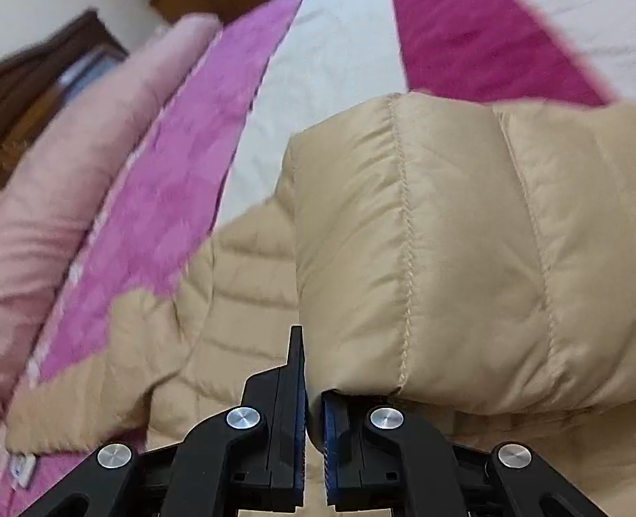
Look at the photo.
The lifted sleeve near [494, 253] and the spot at pixel [428, 64]: which of them is farther from the lens?
The spot at pixel [428, 64]

Range to the spot at pixel [115, 356]? I need it in cm.
37.6 cm

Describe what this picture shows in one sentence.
A black gripper holds part of a tan quilted puffer jacket that is spread on a bed with pink, white and magenta striped bedding.

Tell me the distance from the viewpoint to the spot at pixel [95, 71]. I need it in cm.
145.1 cm

does the spot at pixel [370, 385] sit closer to the lens than the spot at pixel [143, 307] does
Yep

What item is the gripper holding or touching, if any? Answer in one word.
Jacket

